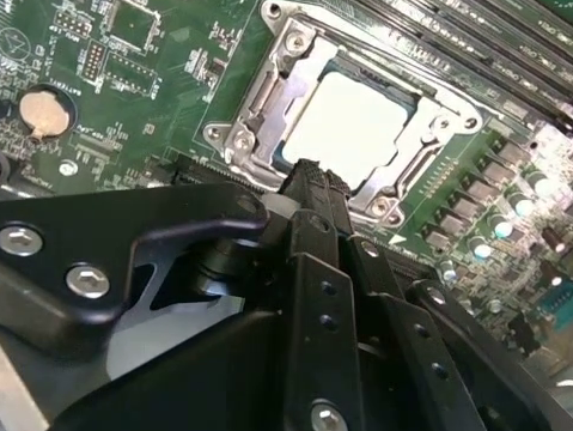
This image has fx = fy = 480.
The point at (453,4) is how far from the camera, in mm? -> 174 millimeters
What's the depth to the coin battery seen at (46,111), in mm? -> 193 millimeters
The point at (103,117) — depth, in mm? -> 201 millimeters
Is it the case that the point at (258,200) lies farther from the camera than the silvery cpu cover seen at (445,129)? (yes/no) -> no
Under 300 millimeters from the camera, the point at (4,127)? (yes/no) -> yes
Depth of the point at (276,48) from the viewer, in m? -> 0.180 meters
